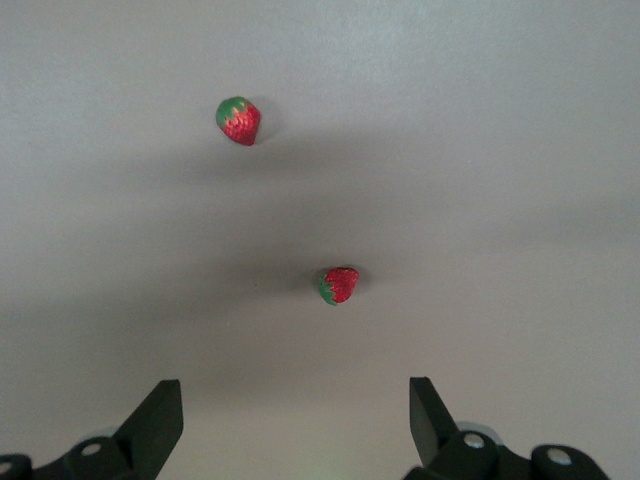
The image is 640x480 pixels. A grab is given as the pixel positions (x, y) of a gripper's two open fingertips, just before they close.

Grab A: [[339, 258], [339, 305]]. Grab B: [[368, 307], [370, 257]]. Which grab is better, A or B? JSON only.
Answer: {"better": "A", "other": "misses"}

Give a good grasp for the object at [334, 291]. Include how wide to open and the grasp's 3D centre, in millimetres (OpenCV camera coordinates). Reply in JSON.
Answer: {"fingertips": [[334, 254], [344, 307]], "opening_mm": 54, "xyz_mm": [15, 36, 352]}

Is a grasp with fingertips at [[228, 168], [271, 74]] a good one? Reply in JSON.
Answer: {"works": true}

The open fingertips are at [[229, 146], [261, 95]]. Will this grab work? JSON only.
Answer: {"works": true}

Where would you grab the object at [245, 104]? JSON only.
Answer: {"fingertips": [[228, 83], [257, 157]]}

